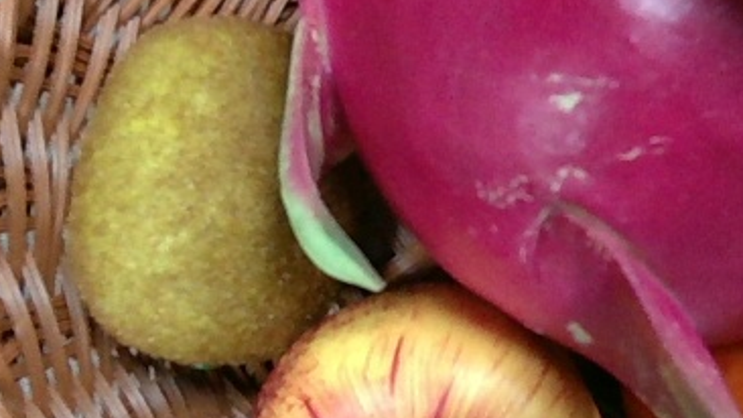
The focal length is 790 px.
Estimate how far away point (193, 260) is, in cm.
13.7
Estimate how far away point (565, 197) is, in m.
0.11
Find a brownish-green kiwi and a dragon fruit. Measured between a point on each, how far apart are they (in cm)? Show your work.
Brownish-green kiwi: pixel (187, 262), depth ~ 13.6 cm
Dragon fruit: pixel (620, 43), depth ~ 10.0 cm
Offset in the image plane ~ 7.4 cm
Depth offset = 13.6 - 10.0 = 3.6 cm
Straight-line distance = sqrt(offset in the image plane**2 + depth offset**2) = sqrt(7.4**2 + 3.6**2) = 8.2 cm
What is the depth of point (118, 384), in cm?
15.6
